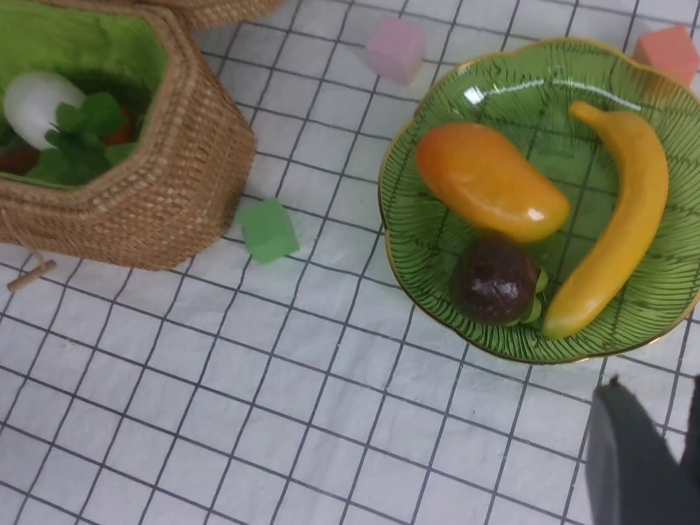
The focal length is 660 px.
> Is the separation between the white vegetable and the camera under 0.8 m? True or false?
True
> What's the camera depth reading for the spot at <466, 376> (m)? Just the number.
0.486
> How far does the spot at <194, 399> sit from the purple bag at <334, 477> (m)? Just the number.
Not found
> The wicker basket at <161, 197> is how far from the camera (m)? Just the number.
0.484
